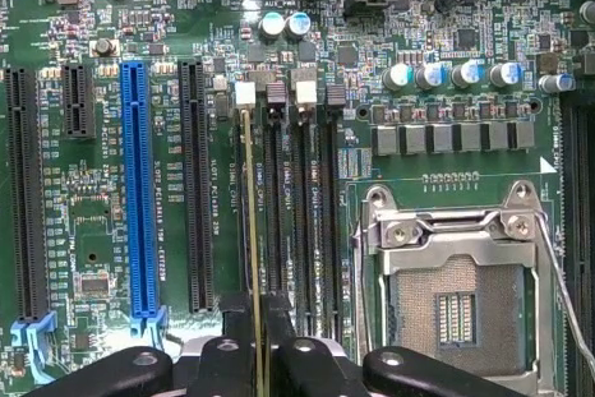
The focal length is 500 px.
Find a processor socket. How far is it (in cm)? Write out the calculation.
Location: (453, 304)
Opposite edges: (366, 297), (552, 290)
Apparent size = √((552 - 366)² + (297 - 290)²) = 186 px
Actual size ≈ 7.2 cm
Depth = focal length × actual size / apparent size = 500 × 7.2 / 186 = 19.4 cm
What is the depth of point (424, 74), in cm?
18.2
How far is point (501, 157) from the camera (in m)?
0.191
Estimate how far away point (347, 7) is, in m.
0.182
